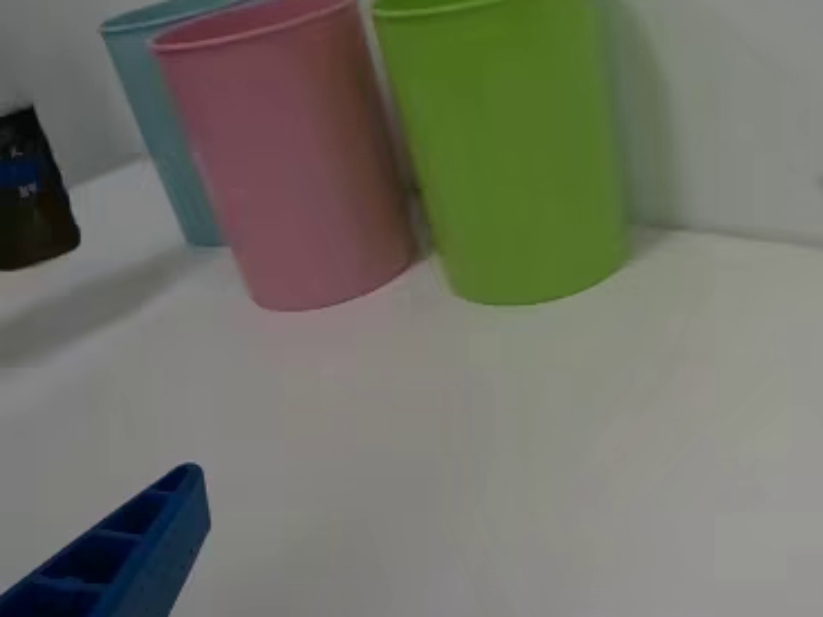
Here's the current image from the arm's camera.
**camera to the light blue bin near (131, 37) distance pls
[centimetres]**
80.0 cm

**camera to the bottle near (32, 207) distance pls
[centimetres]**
85.7 cm

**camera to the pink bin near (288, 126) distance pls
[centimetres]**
62.7 cm

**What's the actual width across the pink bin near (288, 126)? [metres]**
0.139 m

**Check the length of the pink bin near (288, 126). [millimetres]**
252 mm

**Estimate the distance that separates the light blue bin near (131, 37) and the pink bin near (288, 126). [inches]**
10.9 in

